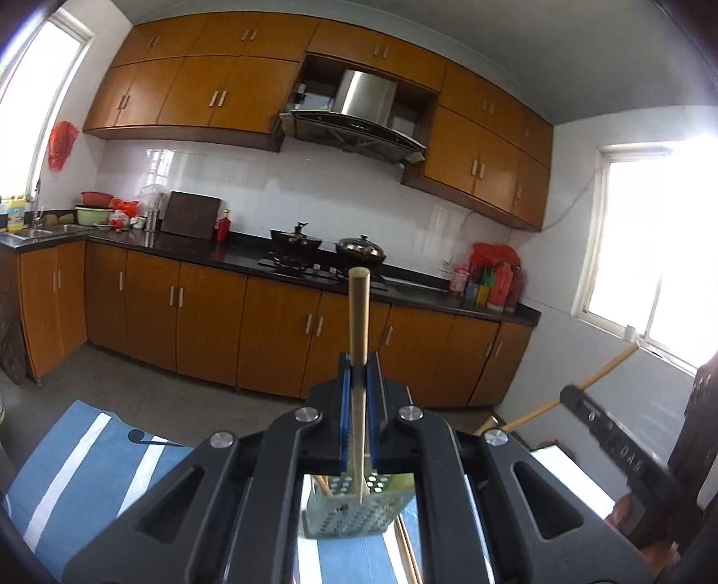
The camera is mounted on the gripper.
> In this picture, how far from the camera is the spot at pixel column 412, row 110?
1.71 m
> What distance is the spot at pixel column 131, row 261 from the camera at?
1.10 m
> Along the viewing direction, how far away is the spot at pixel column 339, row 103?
1.35 m
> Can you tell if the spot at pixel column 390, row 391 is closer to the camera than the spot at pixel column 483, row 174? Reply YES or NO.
YES
